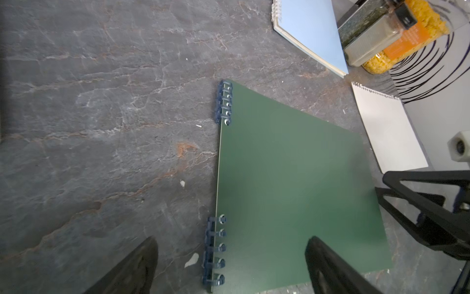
1. sideways move needed to align with the light blue notebook in centimeters?
13.6 cm right
2. Identify whether the green cover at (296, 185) is left or right of the gripper in the image.
Right
3. how far in front of the tool tip is the green cover, along the approach
Answer in centimeters.
Around 9.1 cm
